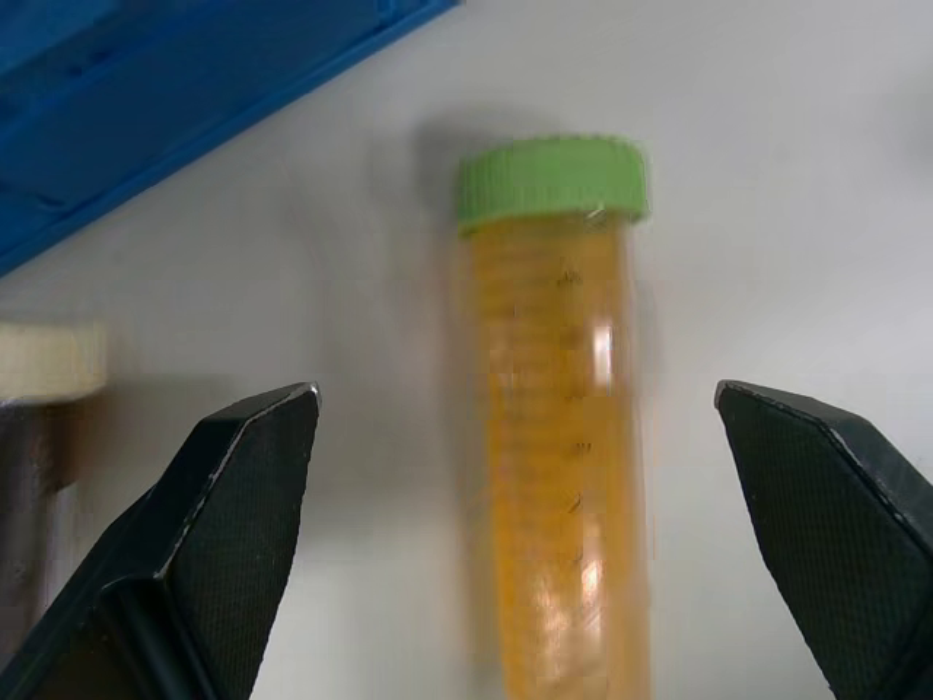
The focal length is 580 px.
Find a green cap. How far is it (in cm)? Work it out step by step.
Pixel: (561, 174)
Opposite edges: (460, 189), (645, 174)
Apparent span = √((645 - 460)² + (189 - 174)²) = 186 px
Physical span ≈ 3.3 cm
Depth = focal length · physical span / apparent span = 580 · 3.3 / 186 = 10.3 cm
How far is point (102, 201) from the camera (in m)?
0.121
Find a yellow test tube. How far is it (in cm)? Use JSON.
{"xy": [548, 204], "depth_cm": 9.7}
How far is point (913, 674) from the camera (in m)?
0.061
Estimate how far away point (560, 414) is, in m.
0.103
